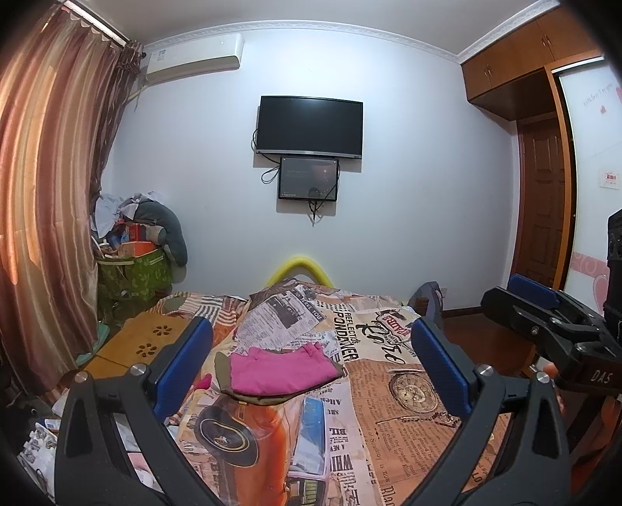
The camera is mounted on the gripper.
What's the 3D distance pixel 219,403 to the olive garment mid-bed near 389,409? Use inches. That's roughly 14.3 inches.
need distance pixel 430,310 to pixel 300,143
Use inches. About 60.4 inches.
How far away from the viewer does the olive garment mid-bed near 389,409 sit? Use inches. The depth is 15.3 inches.
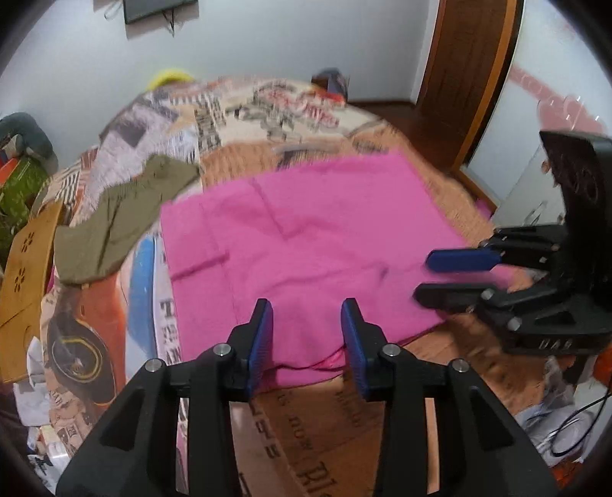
What's the 3D distance the patterned bedspread near 268,111 to the olive green garment near 122,214? Use inches. That's roughly 15.1 inches.
need distance pixel 278,68 to pixel 326,184
Use inches. About 57.9 inches.
How far away from the viewer does the patterned bedspread near 268,111 sit? Use inches. The depth is 18.8 inches.
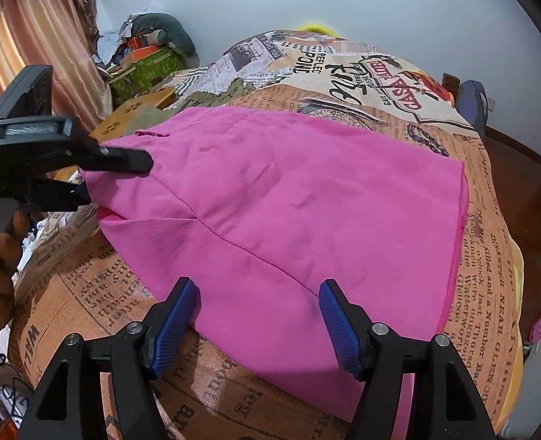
What's the 3D distance pixel 96,194 to pixel 424,151? Use inches. That's roughly 12.8 inches.
need distance pixel 203,379 to pixel 177,52
Use inches. About 75.0 inches.
How far away from the viewer does pixel 203,379 sit? Use inches. The depth is 3.1 inches.
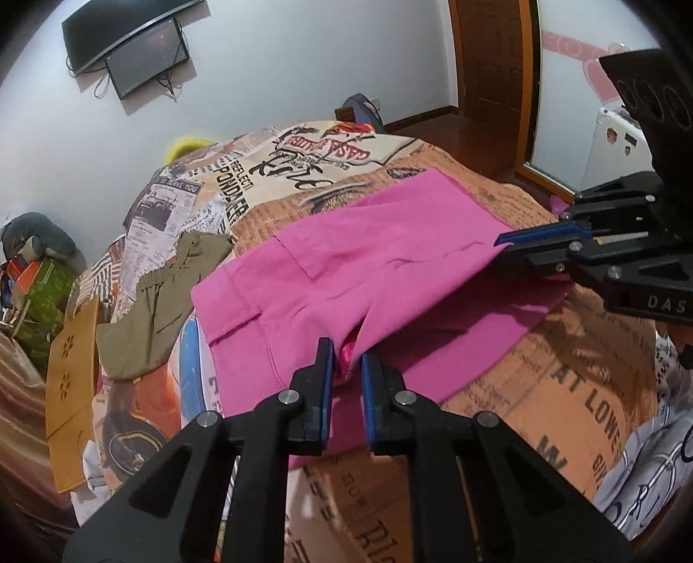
What's the 3D distance pixel 376,94 to the olive garment near 160,299? Use inches. That's roughly 71.8 inches.
need distance pixel 564,360 to pixel 486,98
Use inches. About 87.8 inches.
How far away from the viewer does the olive garment near 160,299 sit? Use inches. The depth is 14.7 inches.
